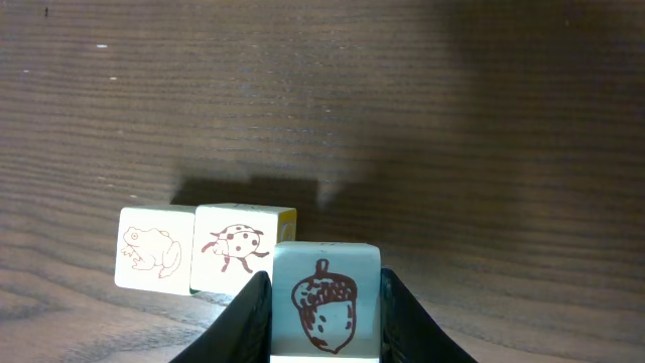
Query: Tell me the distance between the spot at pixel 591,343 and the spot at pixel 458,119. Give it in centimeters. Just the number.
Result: 9.8
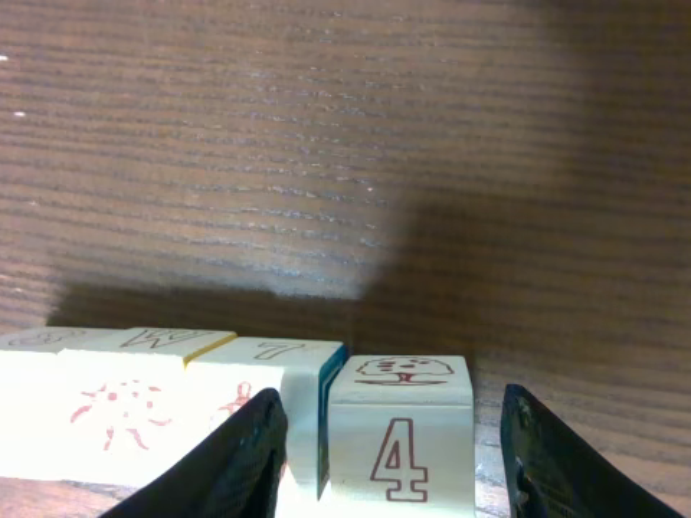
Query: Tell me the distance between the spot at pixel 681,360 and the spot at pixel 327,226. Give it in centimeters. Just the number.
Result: 9.8
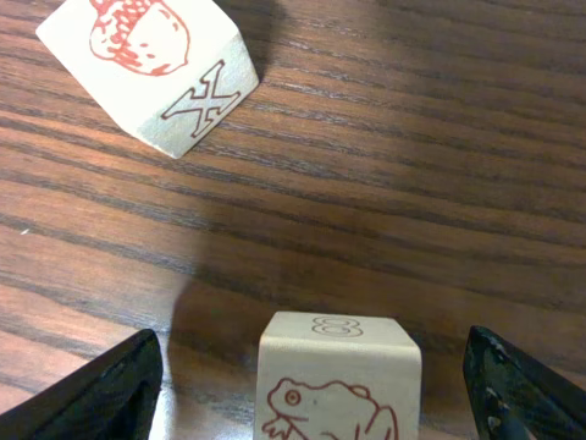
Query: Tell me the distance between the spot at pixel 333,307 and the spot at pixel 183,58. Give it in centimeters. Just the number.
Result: 6.8
